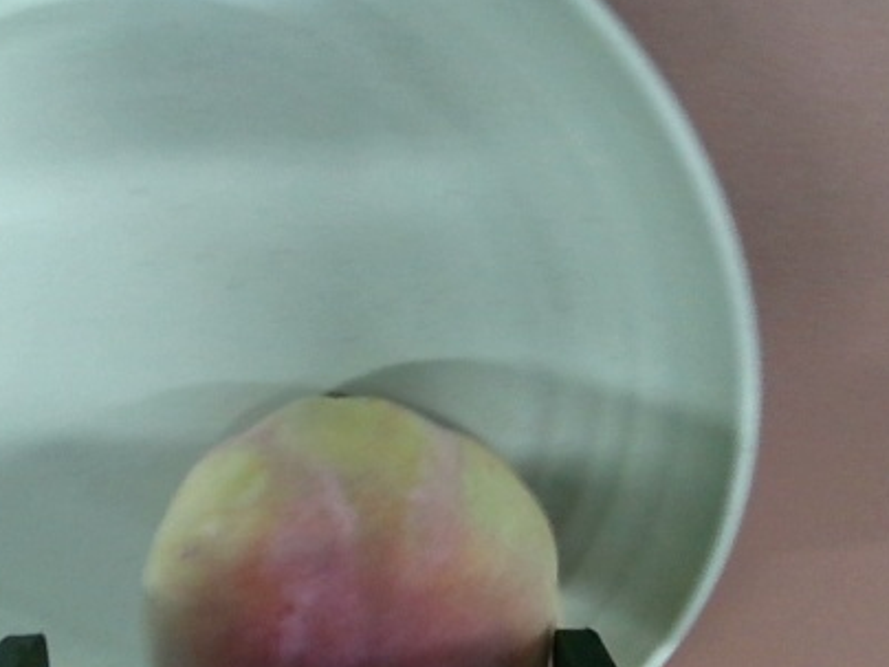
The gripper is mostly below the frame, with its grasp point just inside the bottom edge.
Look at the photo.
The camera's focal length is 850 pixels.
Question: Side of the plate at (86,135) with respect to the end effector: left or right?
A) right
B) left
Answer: B)

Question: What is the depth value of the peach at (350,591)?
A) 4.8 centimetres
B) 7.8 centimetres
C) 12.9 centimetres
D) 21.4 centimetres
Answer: C)

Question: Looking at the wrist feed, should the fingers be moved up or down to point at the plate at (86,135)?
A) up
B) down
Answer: A)

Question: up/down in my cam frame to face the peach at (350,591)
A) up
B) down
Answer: A)

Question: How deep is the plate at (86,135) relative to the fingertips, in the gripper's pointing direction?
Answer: 0.6 centimetres

